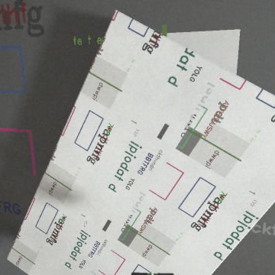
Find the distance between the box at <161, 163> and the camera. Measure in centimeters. 14.6 cm
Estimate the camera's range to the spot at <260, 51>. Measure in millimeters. 168 mm
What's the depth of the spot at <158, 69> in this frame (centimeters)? 13.4 cm
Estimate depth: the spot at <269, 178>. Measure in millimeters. 134 mm
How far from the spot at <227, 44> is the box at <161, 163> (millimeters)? 87 mm
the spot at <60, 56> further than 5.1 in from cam Yes
